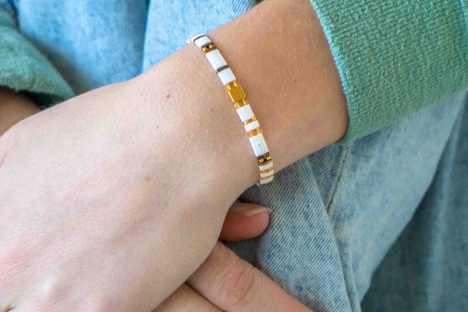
Question: How wide does the hand have to open to take the bracelet at (238, 105)? Report lengths in cm.
Answer: 0.5

Question: Give me the longest visible dimension of the bracelet at (238, 105). Report lengths in cm.
Answer: 5.8

